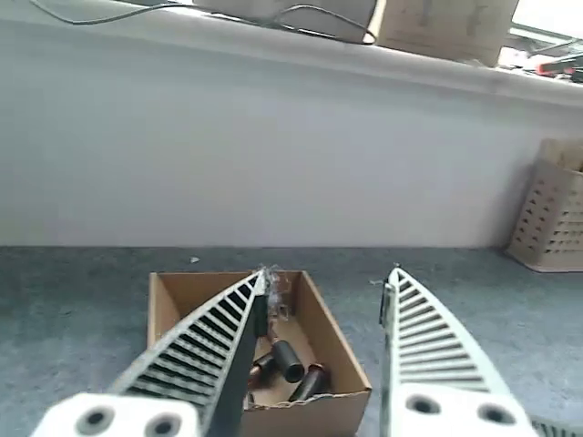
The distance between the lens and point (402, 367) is 8.7 centimeters.
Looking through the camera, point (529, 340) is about 46.3 centimeters away.
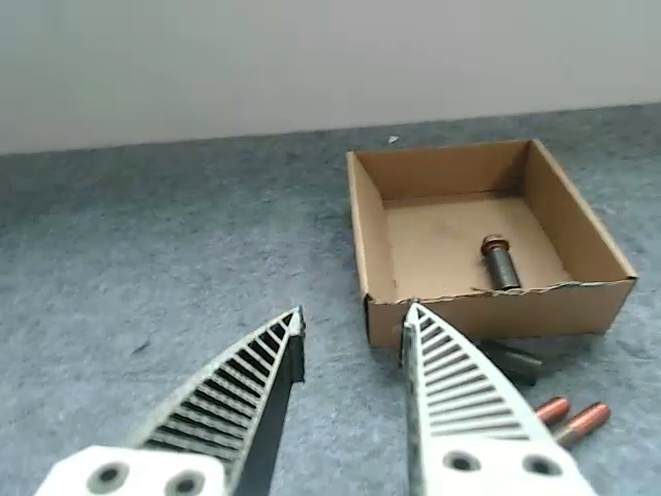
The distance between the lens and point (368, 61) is 45.5 centimeters.
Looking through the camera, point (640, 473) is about 23.1 centimeters away.
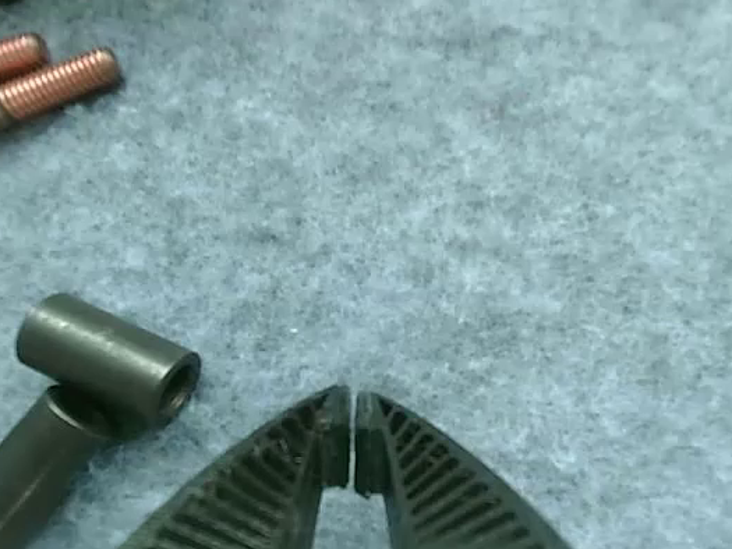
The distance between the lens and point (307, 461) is 10.3 centimeters.
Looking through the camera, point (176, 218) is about 15.2 centimeters away.
